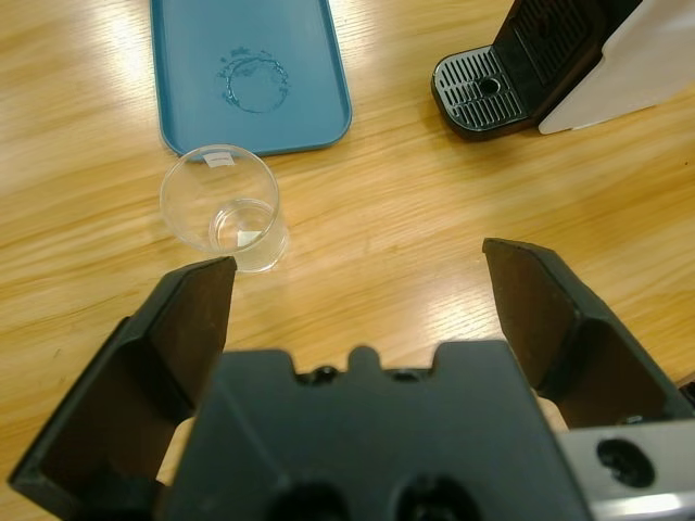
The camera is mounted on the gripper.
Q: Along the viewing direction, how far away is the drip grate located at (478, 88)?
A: About 0.301m.
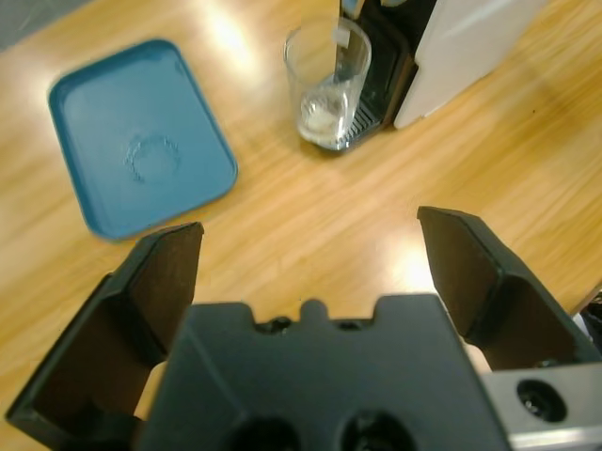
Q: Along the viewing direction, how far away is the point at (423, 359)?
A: About 0.047m.
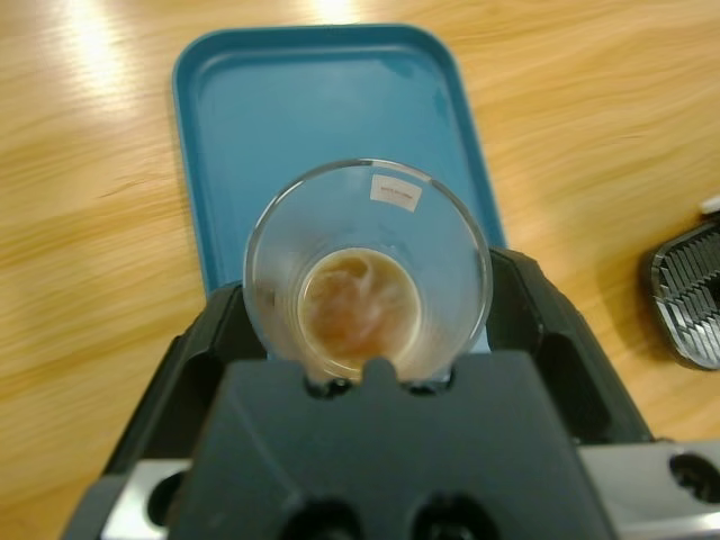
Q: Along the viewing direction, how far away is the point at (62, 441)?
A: About 0.155m.
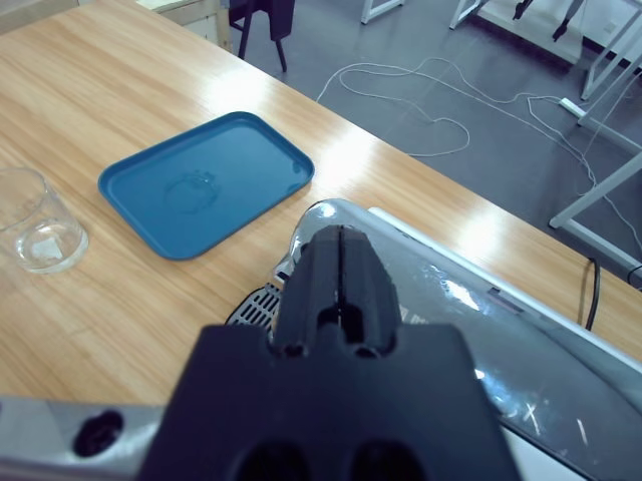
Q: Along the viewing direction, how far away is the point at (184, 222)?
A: About 0.349m.
